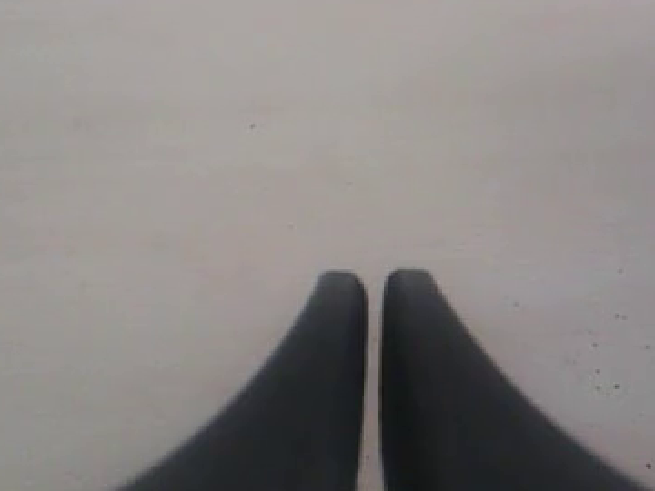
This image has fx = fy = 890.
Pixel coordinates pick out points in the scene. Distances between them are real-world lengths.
As the crow flies, the point at x=521, y=430 to the point at x=432, y=50 is 49.2 cm.
Along the camera's viewing axis, the point at x=521, y=430 is 7.9 cm out.
Along the camera's viewing axis, the point at x=479, y=110 is 49.1 cm out.
Comparing how far the point at x=432, y=50 and the point at x=281, y=370 are from the camera, the nearer is the point at x=281, y=370.
